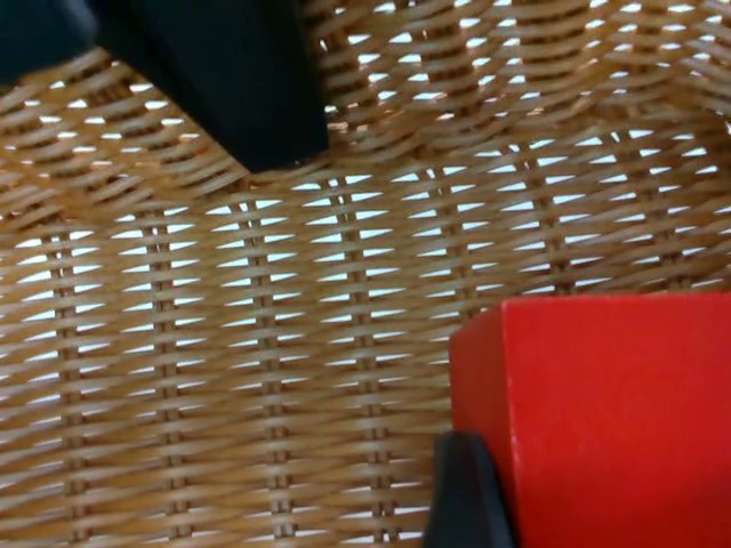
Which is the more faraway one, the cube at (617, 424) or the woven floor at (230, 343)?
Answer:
It's the woven floor.
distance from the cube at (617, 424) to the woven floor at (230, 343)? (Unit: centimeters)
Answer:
Looks like 11.4 cm.
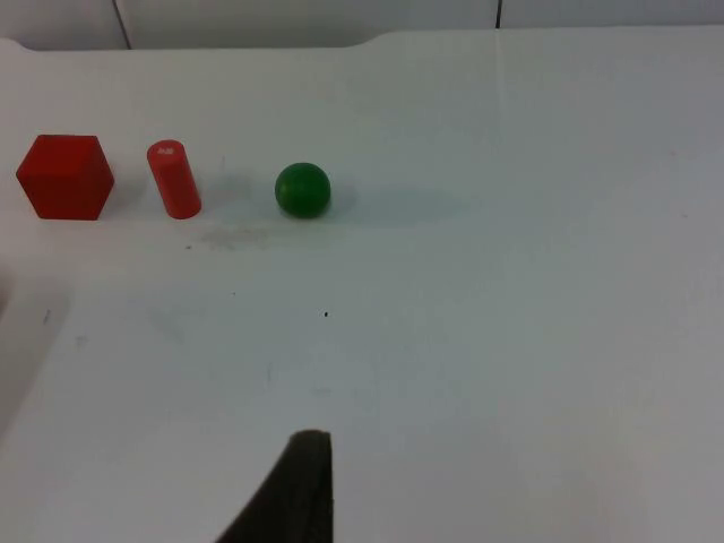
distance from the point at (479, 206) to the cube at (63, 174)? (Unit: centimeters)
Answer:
Looks like 32.4 cm.
